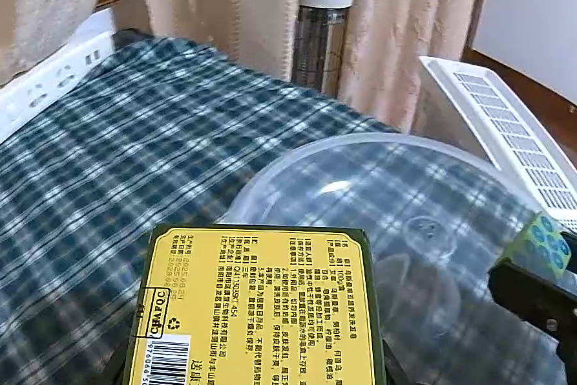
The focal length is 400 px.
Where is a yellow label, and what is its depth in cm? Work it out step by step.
Position in the image: (261, 332)
Edge pixels: (130, 339), (380, 346)
Apparent span = sqrt((380 - 130)^2 + (346 - 339)^2) = 250 px
Physical span ≈ 6.3 cm
Distance from the camera = focal length * physical span / apparent span = 400 * 6.3 / 250 = 10.1 cm
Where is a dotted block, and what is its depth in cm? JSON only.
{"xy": [542, 248], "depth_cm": 15.3}
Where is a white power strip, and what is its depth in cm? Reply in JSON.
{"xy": [41, 87], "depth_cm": 34.7}
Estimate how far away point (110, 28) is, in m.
0.489
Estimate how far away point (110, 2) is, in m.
0.457
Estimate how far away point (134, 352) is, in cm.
9.3
